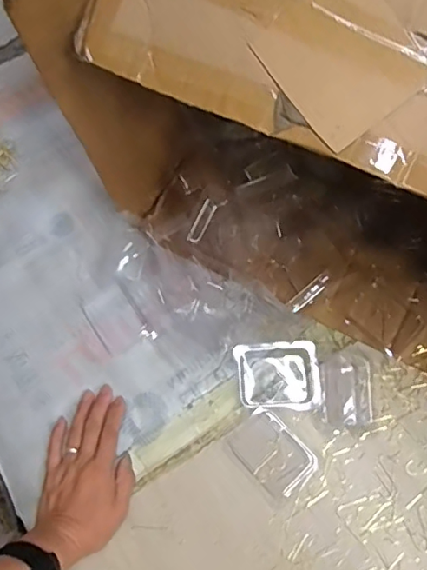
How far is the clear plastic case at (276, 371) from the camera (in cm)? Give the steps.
Edge pixels: (238, 375), (320, 375)
Real size ≈ 9.2 cm
Apparent size = 320 - 238 = 82 px
Focal length ≈ 520 px
Depth = focal length · real size / apparent size = 520 · 9.2 / 82 = 58.3 cm
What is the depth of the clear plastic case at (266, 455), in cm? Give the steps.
Edge pixels: (241, 423), (301, 485)
Real size ≈ 9.1 cm
Apparent size = √((301 - 241)² + (485 - 423)²) = 86 px
Depth = focal length · real size / apparent size = 520 · 9.1 / 86 = 55.0 cm
